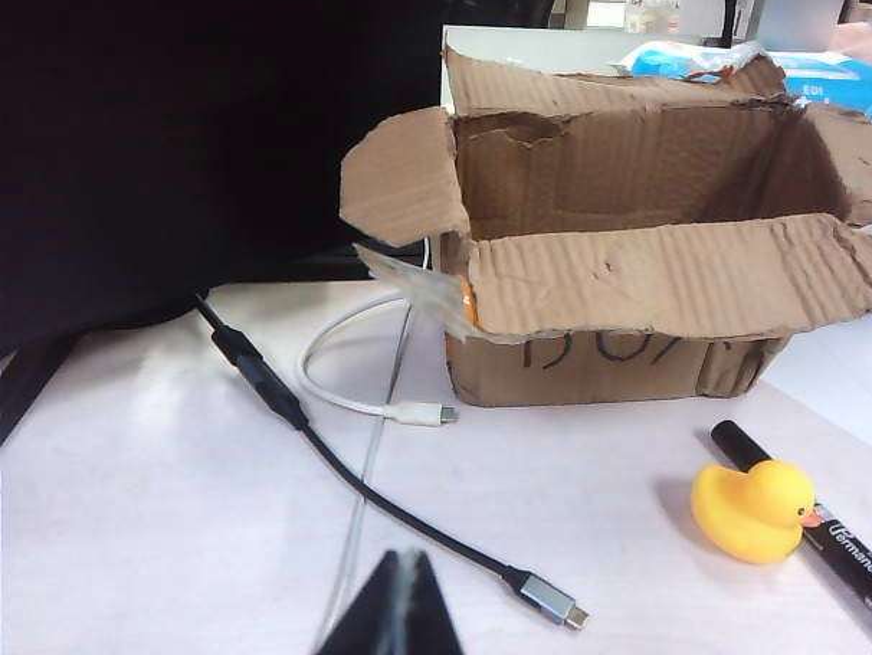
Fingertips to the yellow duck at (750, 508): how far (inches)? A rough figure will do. roughly 9in
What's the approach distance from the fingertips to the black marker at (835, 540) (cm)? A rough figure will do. 14cm ahead.
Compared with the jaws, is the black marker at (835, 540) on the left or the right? Going by the photo, right.
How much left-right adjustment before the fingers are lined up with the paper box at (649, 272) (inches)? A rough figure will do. 3in to the right, more or less.
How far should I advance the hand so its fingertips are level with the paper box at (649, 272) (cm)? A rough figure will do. Close to 18cm.
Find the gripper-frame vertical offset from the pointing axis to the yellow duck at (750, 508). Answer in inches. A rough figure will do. Move 5in down.
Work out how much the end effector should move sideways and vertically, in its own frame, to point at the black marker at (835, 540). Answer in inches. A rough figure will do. You'd move 6in to the right and 6in down.
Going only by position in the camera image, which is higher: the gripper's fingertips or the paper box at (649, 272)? In the camera image, the paper box at (649, 272) appears higher than the gripper's fingertips.
